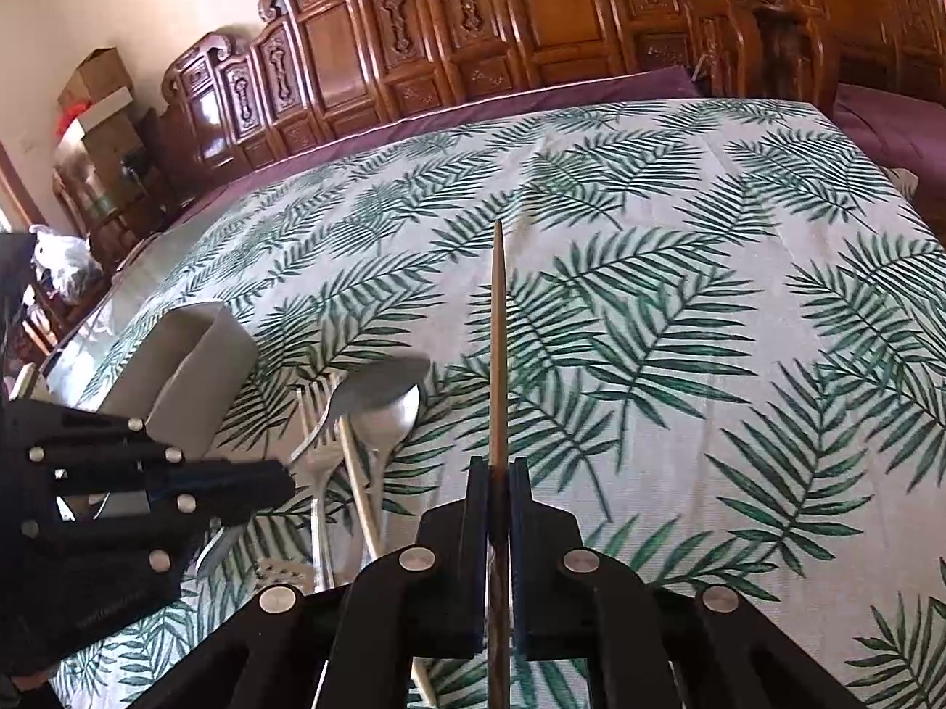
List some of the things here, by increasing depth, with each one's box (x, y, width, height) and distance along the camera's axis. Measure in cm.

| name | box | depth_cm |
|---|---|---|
| cardboard box | [98, 300, 160, 160] | 25.6 |
| purple seat cushion | [179, 65, 522, 157] | 81.9 |

